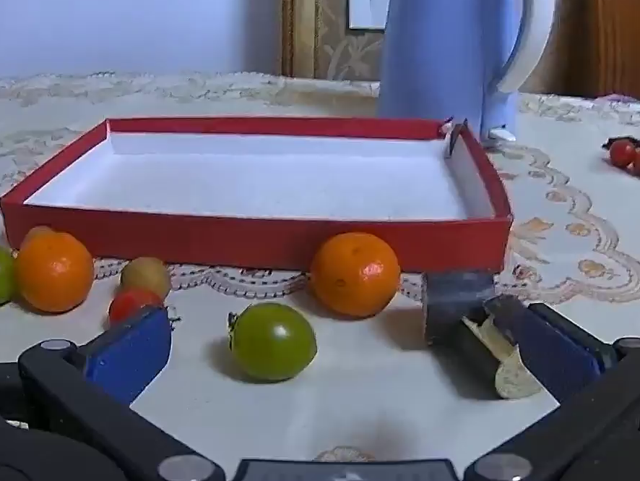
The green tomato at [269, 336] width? 1.3 in
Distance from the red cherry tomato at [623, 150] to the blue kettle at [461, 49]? 7.3 in
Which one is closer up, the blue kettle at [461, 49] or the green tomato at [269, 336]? The green tomato
